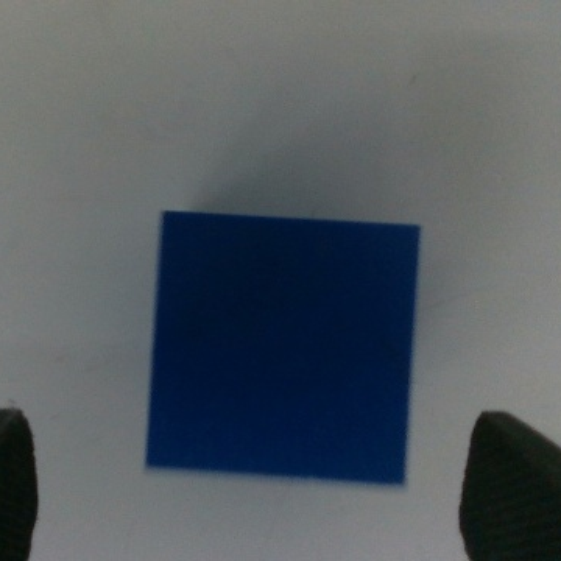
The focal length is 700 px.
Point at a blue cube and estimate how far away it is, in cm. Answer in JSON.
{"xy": [282, 346], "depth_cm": 13.8}
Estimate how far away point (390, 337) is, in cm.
13.9
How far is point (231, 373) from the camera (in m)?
0.139
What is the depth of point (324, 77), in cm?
18.2
